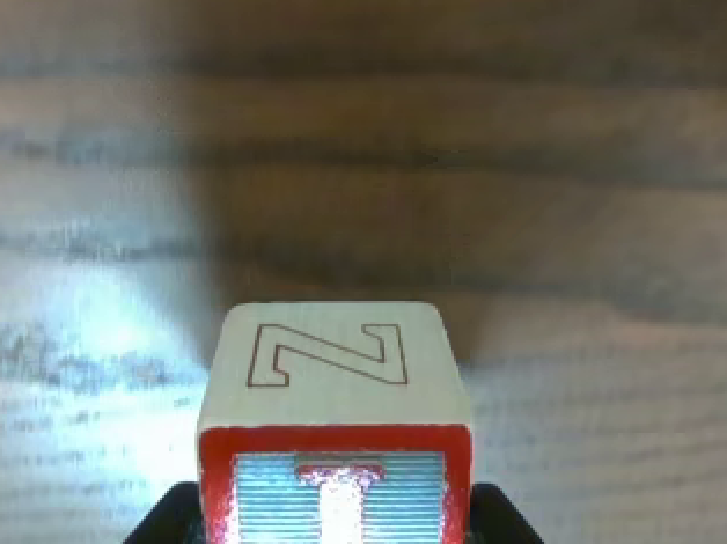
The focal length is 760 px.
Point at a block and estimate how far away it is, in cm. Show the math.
Pixel: (334, 420)
Endpoints: (200, 466), (468, 466)
Apparent size = 468 - 200 = 268 px
Real size ≈ 2.8 cm
Depth = focal length · real size / apparent size = 760 · 2.8 / 268 = 7.9 cm
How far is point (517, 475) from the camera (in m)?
0.117
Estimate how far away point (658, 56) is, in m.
0.094
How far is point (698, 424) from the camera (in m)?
0.114
